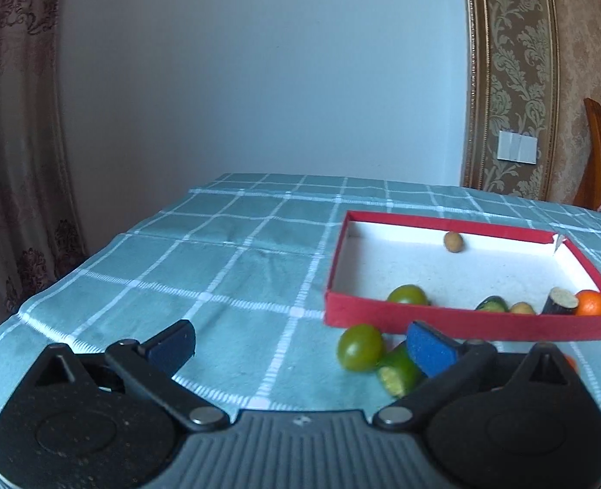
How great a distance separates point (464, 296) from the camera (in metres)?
0.287

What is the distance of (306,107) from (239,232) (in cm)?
53.8

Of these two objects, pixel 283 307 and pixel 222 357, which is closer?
pixel 222 357

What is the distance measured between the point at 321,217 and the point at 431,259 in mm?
190

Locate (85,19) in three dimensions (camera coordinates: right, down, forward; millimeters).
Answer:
(-655, -684, 629)

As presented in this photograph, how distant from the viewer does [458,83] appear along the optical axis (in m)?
0.758

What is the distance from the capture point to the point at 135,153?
2.755 feet

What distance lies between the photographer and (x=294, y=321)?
0.267m

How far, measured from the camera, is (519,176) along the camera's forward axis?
84.4cm

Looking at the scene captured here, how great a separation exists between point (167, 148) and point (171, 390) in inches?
35.73

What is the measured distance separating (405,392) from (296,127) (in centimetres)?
78.9

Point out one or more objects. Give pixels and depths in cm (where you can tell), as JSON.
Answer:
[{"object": "orange", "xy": [590, 303]}, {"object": "brown round fruit", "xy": [453, 242], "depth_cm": 35.6}, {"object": "curtain", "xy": [8, 165]}, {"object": "checked teal cloth", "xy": [224, 273], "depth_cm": 33.4}, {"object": "green tomato", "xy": [407, 294], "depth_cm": 24.3}, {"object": "red box", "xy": [461, 323], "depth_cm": 22.3}]

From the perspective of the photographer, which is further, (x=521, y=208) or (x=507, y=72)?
(x=507, y=72)

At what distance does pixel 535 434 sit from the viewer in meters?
0.043

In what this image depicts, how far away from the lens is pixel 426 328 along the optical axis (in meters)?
0.124

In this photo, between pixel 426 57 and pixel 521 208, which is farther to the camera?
pixel 426 57

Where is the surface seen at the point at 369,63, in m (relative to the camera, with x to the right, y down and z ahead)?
(0.188, -0.493, 0.768)

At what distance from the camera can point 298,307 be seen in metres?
0.283
